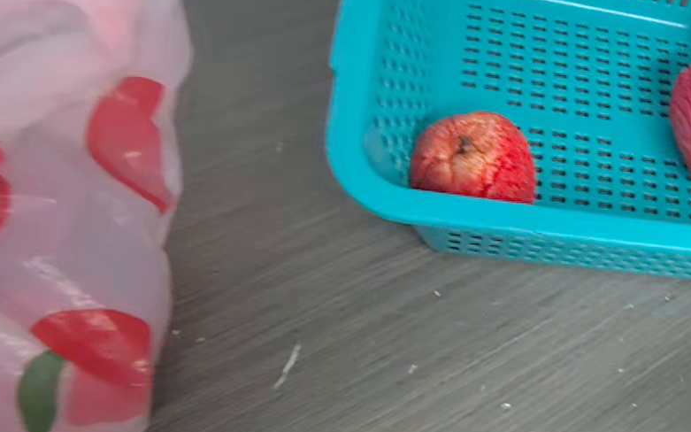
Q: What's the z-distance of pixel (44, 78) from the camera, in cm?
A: 27.6 cm
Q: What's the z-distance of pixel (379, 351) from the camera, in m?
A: 0.323 m
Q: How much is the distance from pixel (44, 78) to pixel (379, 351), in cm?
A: 17.1 cm
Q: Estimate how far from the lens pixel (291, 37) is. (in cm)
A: 42.5 cm
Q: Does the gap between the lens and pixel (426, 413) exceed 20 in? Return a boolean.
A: false
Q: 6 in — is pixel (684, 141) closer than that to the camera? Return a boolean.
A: false
